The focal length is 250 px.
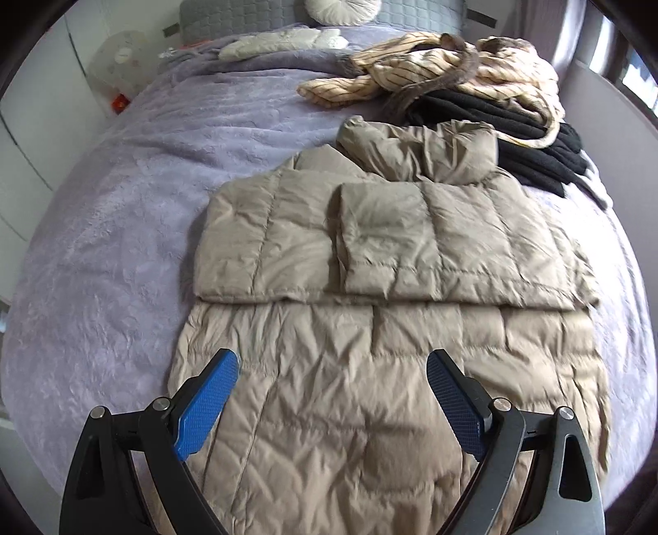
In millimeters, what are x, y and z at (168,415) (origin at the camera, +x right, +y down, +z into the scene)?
(-54, 44, 63)

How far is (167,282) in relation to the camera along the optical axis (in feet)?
0.93

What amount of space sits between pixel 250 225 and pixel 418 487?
0.30 m

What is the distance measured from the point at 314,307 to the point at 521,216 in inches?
10.77

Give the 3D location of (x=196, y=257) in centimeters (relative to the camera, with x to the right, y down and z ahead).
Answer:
(-15.2, -2.7, 25.7)

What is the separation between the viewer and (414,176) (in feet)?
0.96

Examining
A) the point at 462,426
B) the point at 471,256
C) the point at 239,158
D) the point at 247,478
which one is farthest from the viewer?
the point at 239,158

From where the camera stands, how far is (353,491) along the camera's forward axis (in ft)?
0.50

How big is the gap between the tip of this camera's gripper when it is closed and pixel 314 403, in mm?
90

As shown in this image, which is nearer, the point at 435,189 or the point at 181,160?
the point at 435,189

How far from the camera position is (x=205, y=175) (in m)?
0.37

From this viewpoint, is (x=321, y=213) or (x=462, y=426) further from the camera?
(x=321, y=213)

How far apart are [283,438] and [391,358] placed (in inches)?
4.55

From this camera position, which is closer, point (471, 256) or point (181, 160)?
point (471, 256)

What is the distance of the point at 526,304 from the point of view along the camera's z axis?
20.9 cm

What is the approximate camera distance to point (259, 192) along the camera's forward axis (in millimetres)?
274

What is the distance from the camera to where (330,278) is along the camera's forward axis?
0.24 meters

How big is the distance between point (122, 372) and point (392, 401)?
0.32 meters

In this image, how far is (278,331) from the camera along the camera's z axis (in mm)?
226

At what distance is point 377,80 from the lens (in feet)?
1.22

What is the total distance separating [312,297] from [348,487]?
173mm

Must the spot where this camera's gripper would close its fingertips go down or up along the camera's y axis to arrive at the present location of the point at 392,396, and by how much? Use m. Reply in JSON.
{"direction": "down", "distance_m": 0.057}

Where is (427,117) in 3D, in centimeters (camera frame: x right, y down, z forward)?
(16.3, -28.1, 34.9)

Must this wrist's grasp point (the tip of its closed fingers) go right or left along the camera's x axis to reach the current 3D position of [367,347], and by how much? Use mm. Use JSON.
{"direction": "right", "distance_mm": 31}

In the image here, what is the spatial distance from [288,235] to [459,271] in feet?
0.56

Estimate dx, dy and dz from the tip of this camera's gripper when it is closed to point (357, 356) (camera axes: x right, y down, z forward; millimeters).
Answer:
(22, 28, 77)

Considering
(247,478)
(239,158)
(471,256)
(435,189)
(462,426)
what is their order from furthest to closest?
(239,158)
(435,189)
(471,256)
(247,478)
(462,426)
